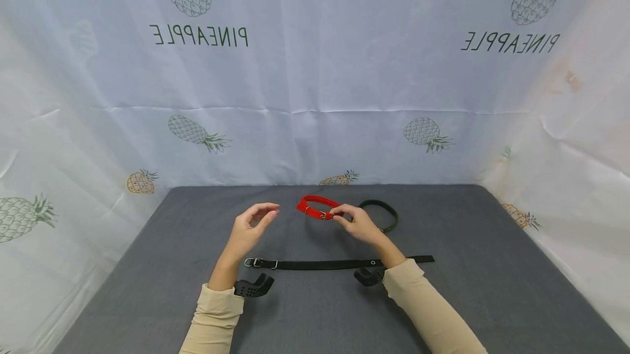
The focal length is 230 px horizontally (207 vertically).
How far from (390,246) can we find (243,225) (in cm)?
26.9

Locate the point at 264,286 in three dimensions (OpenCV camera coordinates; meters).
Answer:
(-0.087, 0.210, 0.389)

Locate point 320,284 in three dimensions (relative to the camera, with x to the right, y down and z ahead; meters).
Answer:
(0.010, 0.255, 0.483)

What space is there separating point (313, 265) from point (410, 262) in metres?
0.214

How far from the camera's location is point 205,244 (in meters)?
0.566

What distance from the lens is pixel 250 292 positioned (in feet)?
1.234

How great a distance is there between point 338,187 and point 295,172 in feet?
0.508

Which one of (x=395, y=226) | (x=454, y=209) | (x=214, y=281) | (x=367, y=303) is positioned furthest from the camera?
(x=454, y=209)

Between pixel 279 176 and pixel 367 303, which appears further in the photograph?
pixel 279 176

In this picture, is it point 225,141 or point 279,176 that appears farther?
point 279,176

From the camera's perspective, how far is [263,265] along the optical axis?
1.672 ft

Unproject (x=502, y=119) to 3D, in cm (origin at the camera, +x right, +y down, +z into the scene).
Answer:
(47.3, -16.2, 57.4)

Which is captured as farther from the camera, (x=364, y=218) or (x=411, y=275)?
(x=364, y=218)

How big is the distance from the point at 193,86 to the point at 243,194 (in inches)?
13.88

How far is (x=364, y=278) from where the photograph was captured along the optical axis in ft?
1.385

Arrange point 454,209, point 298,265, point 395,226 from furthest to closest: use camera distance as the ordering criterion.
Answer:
point 454,209, point 395,226, point 298,265

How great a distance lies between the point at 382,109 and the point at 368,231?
12.80 inches

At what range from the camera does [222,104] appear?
0.543 metres

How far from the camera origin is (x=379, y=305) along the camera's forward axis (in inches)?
17.85

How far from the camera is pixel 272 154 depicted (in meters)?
0.628

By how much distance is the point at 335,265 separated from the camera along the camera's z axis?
1.697 ft

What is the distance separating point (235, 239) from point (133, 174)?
1.753 feet

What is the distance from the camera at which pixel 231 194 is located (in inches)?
27.66
